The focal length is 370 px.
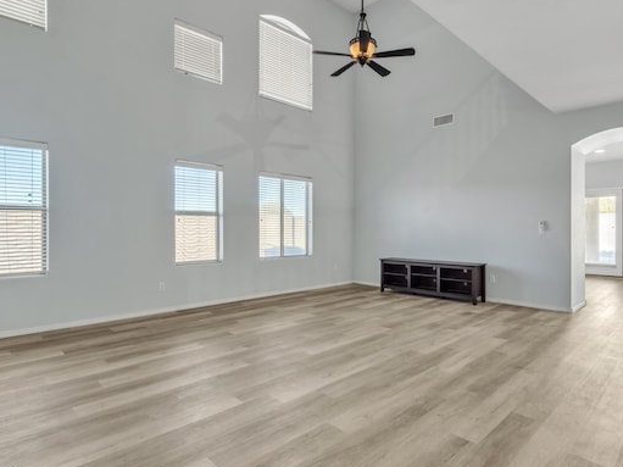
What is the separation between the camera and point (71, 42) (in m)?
4.87

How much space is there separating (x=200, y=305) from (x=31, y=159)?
9.81 ft

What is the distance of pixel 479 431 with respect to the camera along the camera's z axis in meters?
2.30

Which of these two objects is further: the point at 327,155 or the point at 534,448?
the point at 327,155

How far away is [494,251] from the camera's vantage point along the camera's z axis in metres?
6.44

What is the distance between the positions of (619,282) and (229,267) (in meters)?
9.14

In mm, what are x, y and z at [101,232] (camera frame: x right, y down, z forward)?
(-2810, -15, 5124)

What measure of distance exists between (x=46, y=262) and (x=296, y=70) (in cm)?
551

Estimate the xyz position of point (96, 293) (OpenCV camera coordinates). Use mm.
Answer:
(-2869, 802, 5108)

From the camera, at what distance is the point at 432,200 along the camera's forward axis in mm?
7323

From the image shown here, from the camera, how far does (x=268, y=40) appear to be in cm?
716

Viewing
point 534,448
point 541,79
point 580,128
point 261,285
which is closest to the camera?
point 534,448

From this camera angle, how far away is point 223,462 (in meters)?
2.03

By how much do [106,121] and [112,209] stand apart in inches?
46.6

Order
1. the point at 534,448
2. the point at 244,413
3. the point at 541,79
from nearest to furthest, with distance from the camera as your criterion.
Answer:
1. the point at 534,448
2. the point at 244,413
3. the point at 541,79

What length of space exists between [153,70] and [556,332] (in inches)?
257

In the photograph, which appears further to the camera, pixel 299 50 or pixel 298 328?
pixel 299 50

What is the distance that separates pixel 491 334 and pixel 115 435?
3975 mm

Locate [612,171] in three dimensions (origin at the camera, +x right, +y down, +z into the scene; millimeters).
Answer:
(8120, -1674, 9852)

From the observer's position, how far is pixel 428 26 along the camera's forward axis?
7.34 metres

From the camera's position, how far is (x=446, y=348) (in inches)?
155

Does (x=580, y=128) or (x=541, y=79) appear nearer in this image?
(x=541, y=79)

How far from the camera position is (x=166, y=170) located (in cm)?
573
